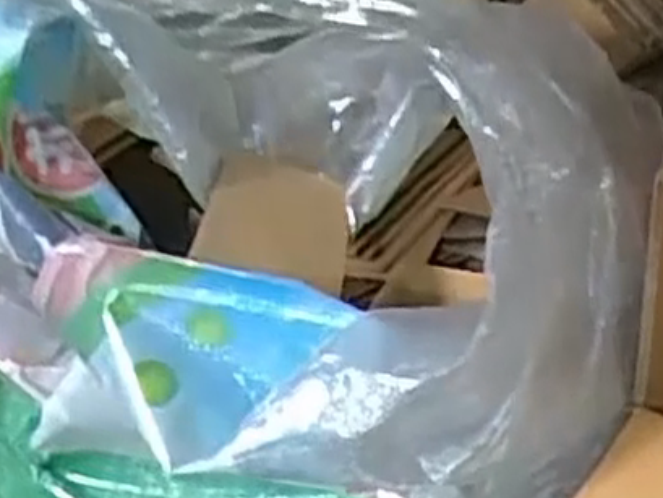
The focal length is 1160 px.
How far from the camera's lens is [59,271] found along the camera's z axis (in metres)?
0.528

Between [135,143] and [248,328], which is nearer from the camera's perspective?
[248,328]

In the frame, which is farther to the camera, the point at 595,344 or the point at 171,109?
the point at 171,109

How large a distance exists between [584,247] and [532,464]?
0.102 meters

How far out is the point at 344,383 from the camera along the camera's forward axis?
1.513ft

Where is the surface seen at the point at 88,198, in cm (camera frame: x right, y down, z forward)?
(-11.8, -2.4, 59.6)

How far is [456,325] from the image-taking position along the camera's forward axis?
504mm

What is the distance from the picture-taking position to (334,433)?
1.510 ft

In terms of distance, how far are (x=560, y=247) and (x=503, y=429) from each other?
0.083m

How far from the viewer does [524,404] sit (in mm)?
489

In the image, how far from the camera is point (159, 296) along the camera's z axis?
1.653 ft

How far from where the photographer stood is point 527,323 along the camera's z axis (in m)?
0.482

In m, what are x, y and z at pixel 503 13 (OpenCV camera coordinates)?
(0.088, -0.120, 0.594)

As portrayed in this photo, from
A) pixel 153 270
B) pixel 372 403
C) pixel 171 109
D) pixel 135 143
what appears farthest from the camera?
pixel 135 143

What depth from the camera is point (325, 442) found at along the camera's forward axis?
46.2 centimetres

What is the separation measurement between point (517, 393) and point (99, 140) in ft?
1.169

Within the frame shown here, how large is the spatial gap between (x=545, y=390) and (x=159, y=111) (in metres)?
0.246

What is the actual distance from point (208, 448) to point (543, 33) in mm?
280

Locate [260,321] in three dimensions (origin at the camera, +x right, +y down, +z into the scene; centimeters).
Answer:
(-3.0, 3.1, 50.1)

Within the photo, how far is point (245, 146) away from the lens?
27.42 inches

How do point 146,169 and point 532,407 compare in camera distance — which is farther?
point 146,169

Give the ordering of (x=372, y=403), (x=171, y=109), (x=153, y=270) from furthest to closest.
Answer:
(x=171, y=109) → (x=153, y=270) → (x=372, y=403)

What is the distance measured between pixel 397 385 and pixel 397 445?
31 millimetres
